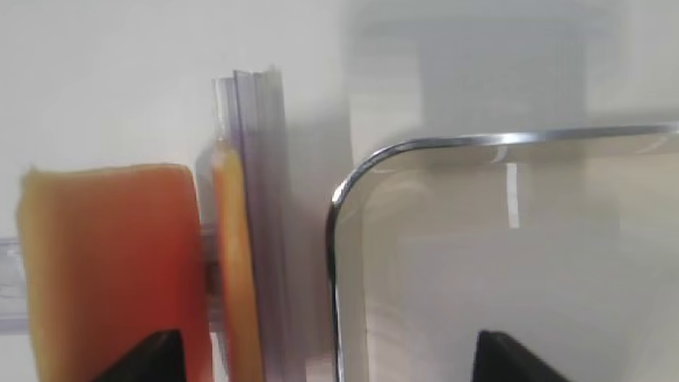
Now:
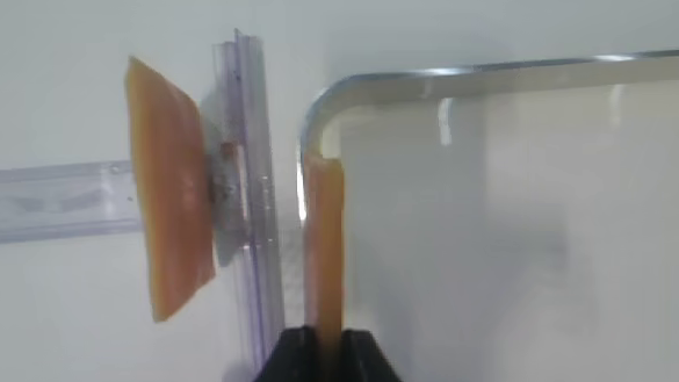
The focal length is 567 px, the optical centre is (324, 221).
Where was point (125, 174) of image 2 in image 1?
hidden
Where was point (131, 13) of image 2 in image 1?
[104, 36]
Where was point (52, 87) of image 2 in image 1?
[4, 136]
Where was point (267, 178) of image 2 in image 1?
[288, 264]
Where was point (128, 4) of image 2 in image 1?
[99, 23]
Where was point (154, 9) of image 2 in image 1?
[136, 31]
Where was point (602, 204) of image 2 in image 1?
out of view
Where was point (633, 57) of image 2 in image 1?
out of view
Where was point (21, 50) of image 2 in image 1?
out of view
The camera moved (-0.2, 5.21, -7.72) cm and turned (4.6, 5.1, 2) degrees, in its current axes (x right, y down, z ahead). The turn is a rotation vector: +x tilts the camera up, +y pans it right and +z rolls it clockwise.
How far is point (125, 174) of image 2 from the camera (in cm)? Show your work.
Same point in image 1: hidden, so can't triangulate
Depth by eye ~ 26.9 cm
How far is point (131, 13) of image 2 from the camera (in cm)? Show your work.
Same point in image 1: (104, 36)
Lens distortion: small
Without the rotation = (104, 36) rotated by (-4.6, -5.1, -2) degrees = (44, 88)
Shift in x = 44 - 131 = -87 px
Pixels from centre = 44 - 324 = -280 px
Depth = (focal length * move right - pixels from centre * move ahead) / shift = (567 * (-0.2) - (-280) * (-7.72)) / (-87) = (-113.4 - 2161.6) / (-87) = -2275 / (-87) = 26.1 cm
